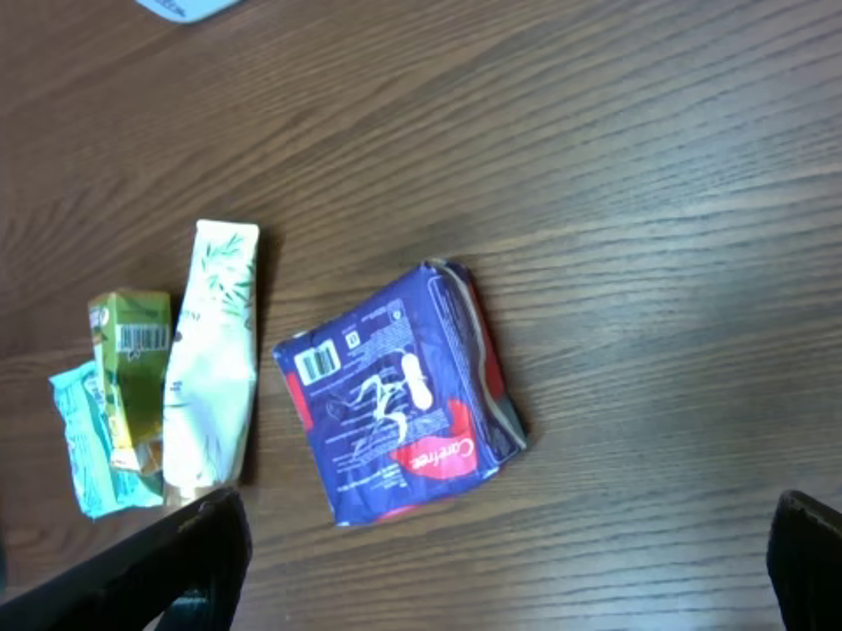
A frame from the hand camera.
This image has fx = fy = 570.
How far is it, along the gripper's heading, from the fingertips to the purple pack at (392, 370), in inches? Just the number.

7.9

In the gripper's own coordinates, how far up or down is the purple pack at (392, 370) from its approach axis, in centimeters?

down: 8.8

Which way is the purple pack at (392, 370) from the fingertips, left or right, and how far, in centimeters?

left: 6.4

